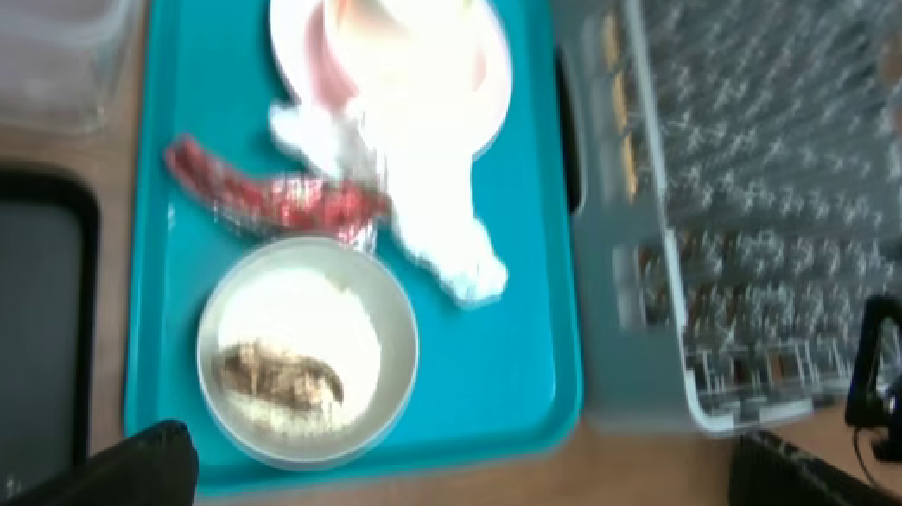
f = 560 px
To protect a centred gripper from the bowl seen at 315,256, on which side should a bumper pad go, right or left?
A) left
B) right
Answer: A)
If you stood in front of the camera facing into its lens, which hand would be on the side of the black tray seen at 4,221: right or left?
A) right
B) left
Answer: A)
